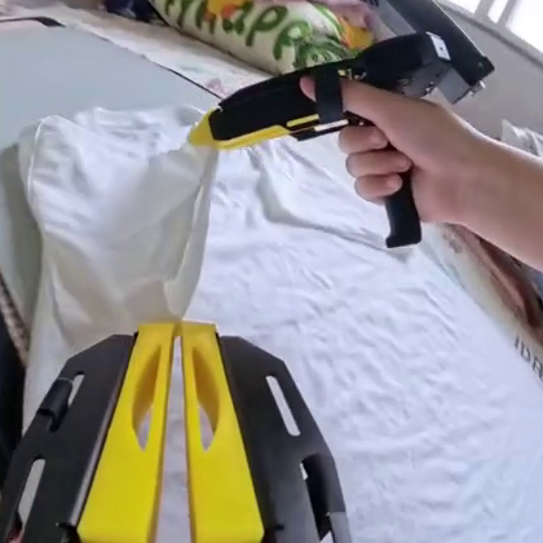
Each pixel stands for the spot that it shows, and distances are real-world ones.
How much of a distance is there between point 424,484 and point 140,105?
0.55 m

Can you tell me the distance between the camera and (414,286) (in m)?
0.39

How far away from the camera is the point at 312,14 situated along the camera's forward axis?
1.08m

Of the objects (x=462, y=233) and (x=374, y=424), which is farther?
(x=462, y=233)

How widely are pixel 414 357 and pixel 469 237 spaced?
467 millimetres

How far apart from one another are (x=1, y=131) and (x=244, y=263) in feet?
1.02

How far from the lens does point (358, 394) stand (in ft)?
0.82

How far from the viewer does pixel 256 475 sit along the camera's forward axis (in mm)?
68

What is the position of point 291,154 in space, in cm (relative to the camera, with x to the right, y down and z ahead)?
(3.4, -16.9, 52.7)

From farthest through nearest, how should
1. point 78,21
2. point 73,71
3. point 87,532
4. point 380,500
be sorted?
point 78,21, point 73,71, point 380,500, point 87,532

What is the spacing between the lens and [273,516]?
0.06 metres

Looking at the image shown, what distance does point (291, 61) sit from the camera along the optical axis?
112.5 cm

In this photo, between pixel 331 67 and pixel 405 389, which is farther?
pixel 405 389

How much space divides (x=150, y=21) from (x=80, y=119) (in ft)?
4.56

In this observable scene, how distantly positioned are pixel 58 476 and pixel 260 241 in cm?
28.6

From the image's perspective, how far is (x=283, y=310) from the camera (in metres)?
0.28

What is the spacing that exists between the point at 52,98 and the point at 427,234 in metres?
0.60

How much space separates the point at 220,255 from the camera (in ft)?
0.97

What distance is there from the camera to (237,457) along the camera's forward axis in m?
0.07

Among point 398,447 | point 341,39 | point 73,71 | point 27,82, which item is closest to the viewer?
point 398,447

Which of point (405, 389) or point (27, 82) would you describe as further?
point (27, 82)

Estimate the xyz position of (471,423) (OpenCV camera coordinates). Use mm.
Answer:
(183, 123, 286)

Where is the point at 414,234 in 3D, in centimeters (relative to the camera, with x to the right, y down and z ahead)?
(9.6, -2.6, 24.1)
